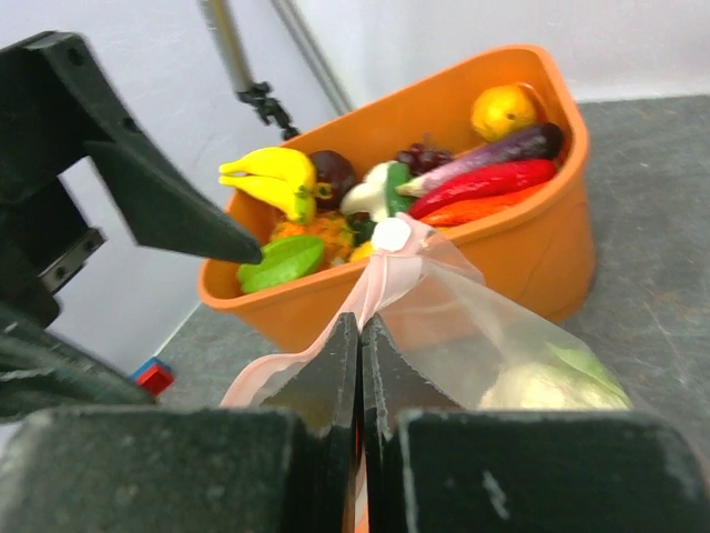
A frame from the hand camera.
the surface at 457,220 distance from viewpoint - 42.3 centimeters.
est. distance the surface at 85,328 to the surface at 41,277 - 63.1 centimeters.
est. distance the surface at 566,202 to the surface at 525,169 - 8.4 centimeters.
